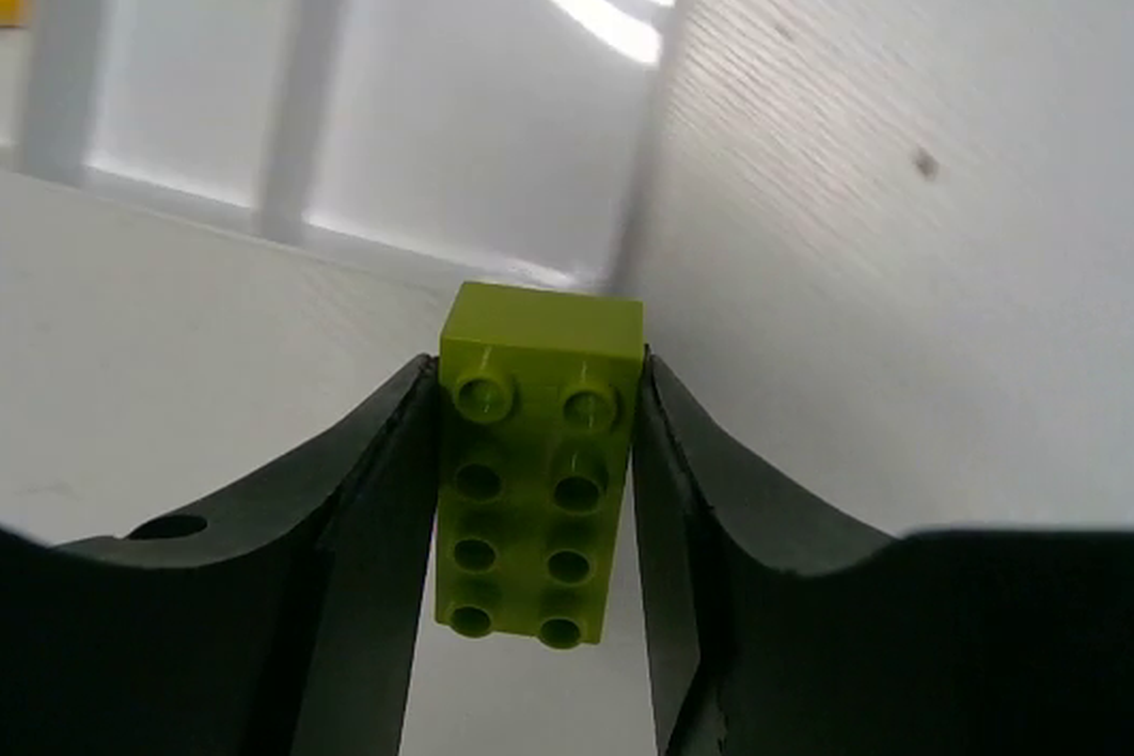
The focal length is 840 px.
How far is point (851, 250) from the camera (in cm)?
24.5
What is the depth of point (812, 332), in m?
0.249
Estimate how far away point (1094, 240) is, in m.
0.234
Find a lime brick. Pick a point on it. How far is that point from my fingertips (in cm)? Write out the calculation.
Where the fingertips would meet: pixel (539, 373), depth ≈ 14.9 cm
Lime brick: pixel (539, 364), depth ≈ 12.8 cm
Forward = object depth − fingertip depth = 12.8 − 14.9 = -2.1 cm
Right of the fingertips ≈ 0.1 cm
Down from the fingertips ≈ -0.4 cm
Total distance = √(forward² + right² + down²) = √((-2.1)² + 0.1² + (-0.4)²) = 2.1 cm
